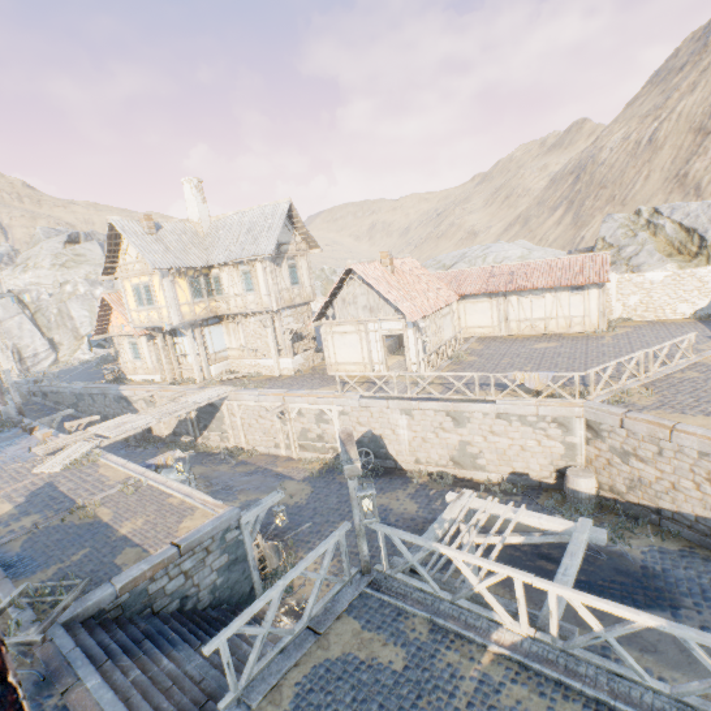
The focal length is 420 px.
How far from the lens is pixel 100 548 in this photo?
10.4 metres

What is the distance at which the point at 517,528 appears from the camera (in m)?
13.6

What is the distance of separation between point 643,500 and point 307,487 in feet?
41.1

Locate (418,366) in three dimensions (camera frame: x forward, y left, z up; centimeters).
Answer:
(2086, -322, -56)

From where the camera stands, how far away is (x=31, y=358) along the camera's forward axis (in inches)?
2092

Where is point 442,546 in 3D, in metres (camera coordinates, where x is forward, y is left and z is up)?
(6.79, -1.44, -3.14)

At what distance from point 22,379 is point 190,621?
1477 inches

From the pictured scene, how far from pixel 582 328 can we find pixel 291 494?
19.6m

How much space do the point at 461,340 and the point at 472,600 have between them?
19.5 m

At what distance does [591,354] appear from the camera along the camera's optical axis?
2016 cm

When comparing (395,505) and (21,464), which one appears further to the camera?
(21,464)

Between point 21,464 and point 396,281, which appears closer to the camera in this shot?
point 21,464

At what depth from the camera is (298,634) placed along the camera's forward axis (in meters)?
6.95

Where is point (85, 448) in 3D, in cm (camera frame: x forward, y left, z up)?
(1705, 1074, -372)

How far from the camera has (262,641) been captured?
20.6 feet

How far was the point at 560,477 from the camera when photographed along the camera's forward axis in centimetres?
1524

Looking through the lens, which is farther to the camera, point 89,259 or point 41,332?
point 89,259

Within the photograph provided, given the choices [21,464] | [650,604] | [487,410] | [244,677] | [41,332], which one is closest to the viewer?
[244,677]

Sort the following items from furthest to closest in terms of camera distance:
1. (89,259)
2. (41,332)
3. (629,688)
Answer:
(89,259)
(41,332)
(629,688)

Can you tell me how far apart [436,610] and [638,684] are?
9.41 ft

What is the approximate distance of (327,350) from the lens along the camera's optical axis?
922 inches

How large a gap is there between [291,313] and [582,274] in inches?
696

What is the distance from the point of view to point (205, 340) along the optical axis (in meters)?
26.0
